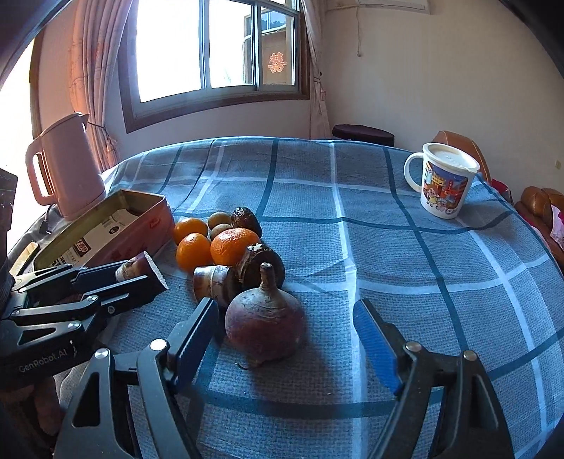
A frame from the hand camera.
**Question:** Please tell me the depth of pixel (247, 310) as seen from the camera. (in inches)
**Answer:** Approx. 4.7 in.

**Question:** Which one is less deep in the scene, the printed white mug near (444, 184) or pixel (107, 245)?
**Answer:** Pixel (107, 245).

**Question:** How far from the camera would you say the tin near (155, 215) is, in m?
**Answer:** Approx. 0.214 m.

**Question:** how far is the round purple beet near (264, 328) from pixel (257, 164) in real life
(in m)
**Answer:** Approx. 0.314 m.

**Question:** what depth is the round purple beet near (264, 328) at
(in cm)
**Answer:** Approx. 11.3 cm.

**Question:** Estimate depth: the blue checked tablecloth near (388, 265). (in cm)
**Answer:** Approx. 20.0 cm.

